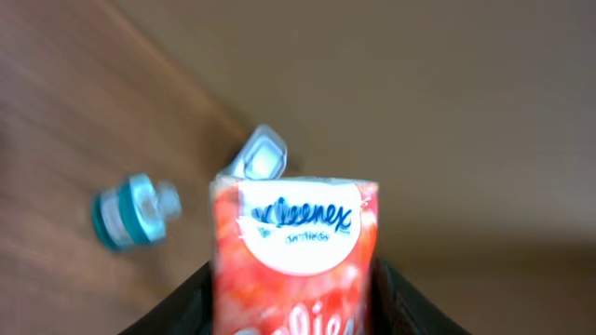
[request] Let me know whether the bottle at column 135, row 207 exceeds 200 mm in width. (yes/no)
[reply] no
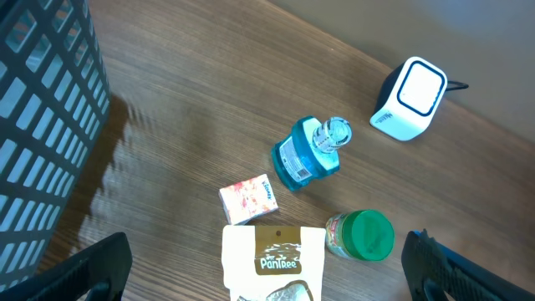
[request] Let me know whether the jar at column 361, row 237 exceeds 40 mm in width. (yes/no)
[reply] yes
